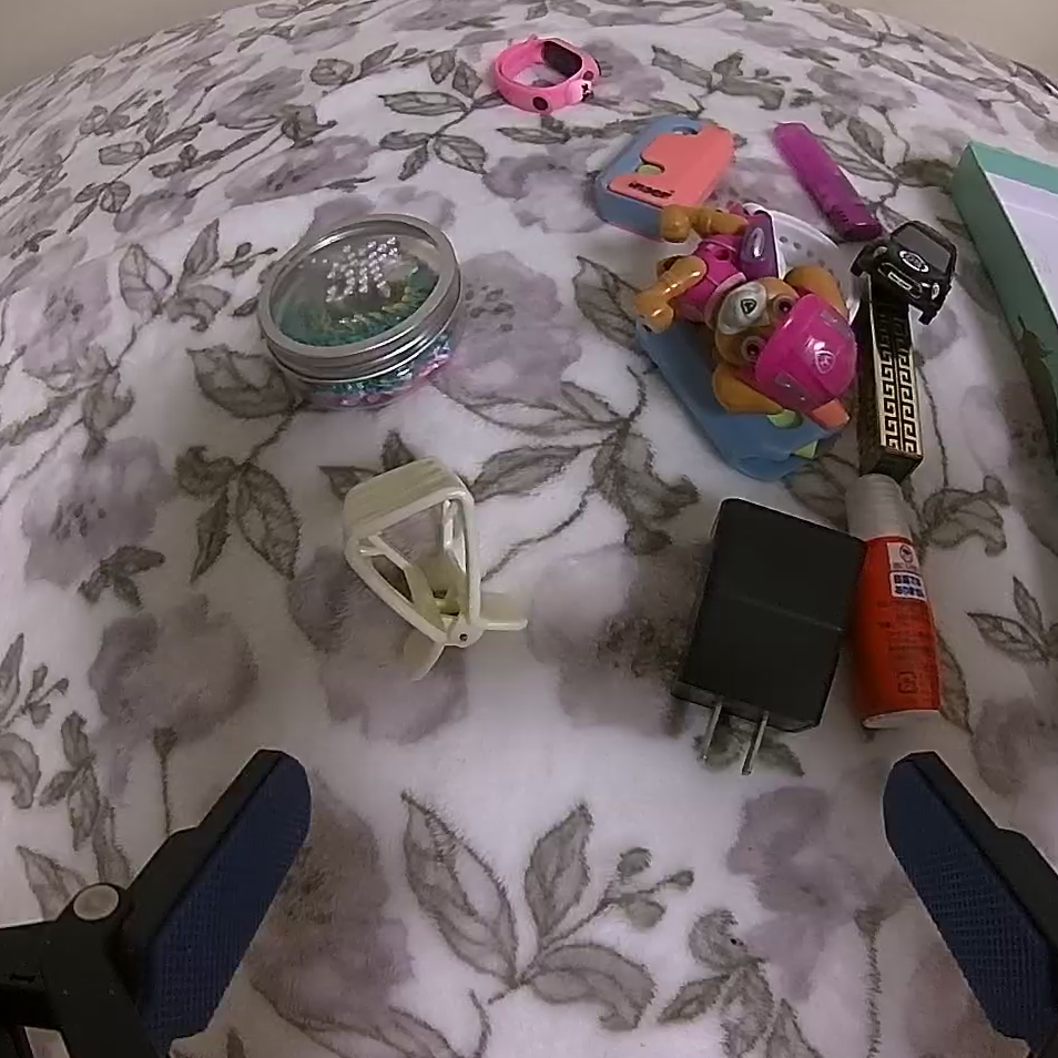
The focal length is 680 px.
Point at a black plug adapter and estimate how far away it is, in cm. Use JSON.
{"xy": [776, 598], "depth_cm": 16.8}
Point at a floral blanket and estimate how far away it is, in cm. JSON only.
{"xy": [568, 979], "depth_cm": 15.7}
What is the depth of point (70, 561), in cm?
19.7
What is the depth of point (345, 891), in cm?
16.3
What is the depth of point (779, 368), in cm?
16.7
